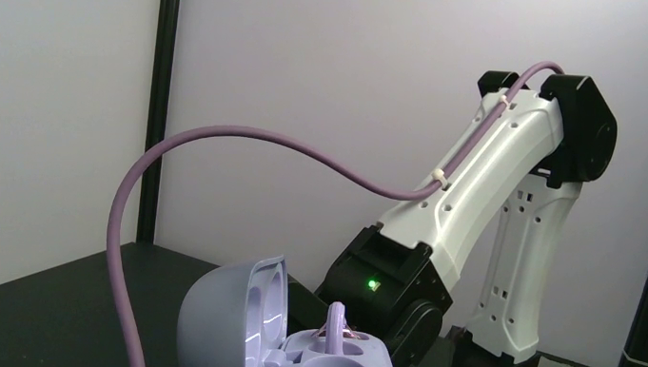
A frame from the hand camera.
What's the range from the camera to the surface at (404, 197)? It's roughly 31.1cm from the lens.
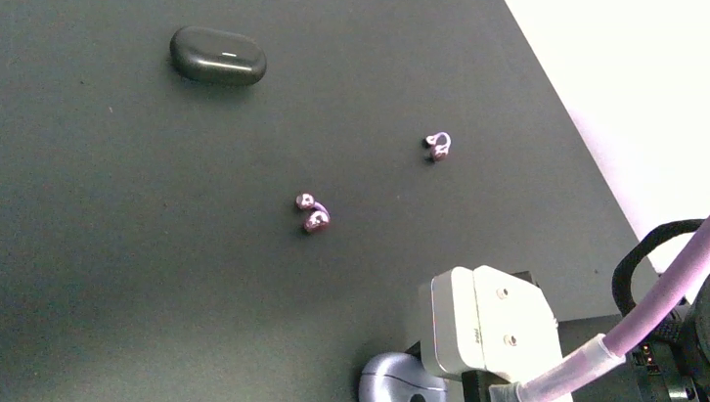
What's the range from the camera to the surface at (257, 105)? It's roughly 31.5cm from the lens.
